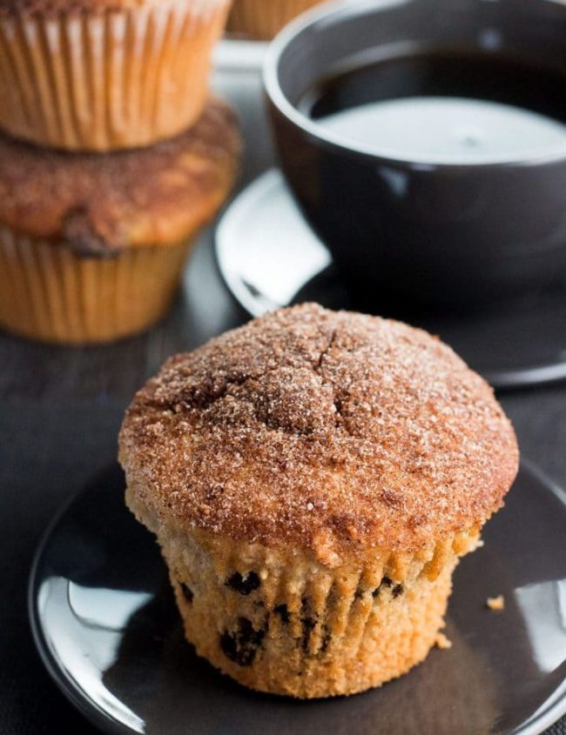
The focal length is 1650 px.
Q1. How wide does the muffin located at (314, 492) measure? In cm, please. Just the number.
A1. 7.6

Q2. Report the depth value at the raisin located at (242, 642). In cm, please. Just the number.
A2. 32.9

